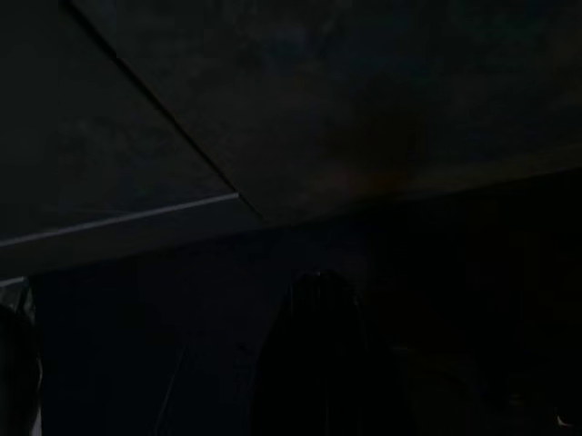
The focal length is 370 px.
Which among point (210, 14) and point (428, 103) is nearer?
point (210, 14)

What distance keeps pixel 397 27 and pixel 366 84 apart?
37mm

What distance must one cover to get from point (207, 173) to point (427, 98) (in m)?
0.149

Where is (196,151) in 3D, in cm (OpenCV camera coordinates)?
(-5.7, -4.1, 21.4)

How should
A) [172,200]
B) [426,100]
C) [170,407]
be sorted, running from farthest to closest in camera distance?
[170,407], [172,200], [426,100]

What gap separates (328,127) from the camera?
0.702ft

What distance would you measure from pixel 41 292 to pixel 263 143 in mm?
590

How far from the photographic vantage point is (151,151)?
20.4cm

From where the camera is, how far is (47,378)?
59.5 cm

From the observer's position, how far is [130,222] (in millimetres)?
358

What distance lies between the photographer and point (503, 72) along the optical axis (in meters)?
0.182

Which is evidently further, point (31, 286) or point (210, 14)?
point (31, 286)

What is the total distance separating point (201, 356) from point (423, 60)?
54.9cm

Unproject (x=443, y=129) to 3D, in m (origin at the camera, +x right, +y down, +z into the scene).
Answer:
(0.104, -0.063, 0.250)

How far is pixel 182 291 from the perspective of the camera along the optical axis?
1.938 feet

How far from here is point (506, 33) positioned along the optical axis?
15.1cm

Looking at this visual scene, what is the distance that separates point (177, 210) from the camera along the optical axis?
1.116ft

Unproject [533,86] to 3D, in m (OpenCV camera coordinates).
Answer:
(0.137, -0.077, 0.205)

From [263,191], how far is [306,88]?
17.1 cm

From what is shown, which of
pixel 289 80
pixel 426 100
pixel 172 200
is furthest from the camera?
pixel 172 200

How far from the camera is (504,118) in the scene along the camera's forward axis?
24.9 centimetres

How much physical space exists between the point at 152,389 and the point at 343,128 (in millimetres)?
551

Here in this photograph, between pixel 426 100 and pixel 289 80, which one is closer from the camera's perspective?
pixel 289 80
